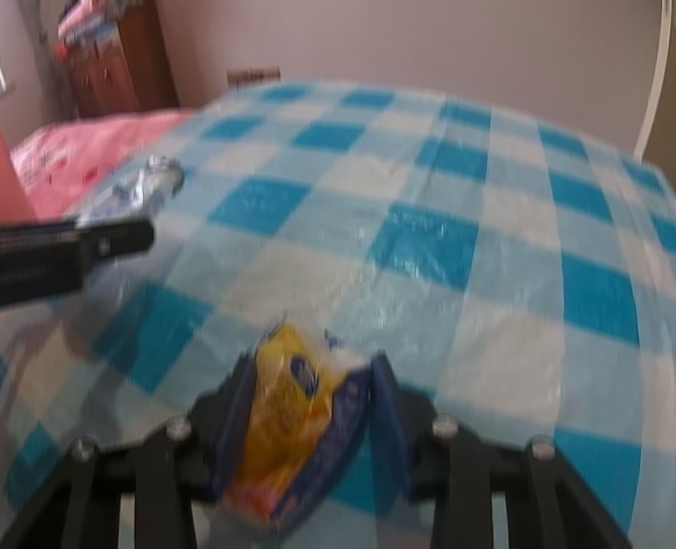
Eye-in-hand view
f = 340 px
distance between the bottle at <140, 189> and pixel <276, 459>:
158 mm
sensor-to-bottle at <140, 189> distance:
162 mm
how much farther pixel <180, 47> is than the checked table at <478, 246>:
1289 mm
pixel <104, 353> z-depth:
144 mm
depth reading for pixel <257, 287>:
170 mm
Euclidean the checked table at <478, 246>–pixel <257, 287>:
126 mm
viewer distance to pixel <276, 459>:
90 mm
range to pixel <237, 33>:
1310 mm
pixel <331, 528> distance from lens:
93 mm
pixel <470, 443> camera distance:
70 mm
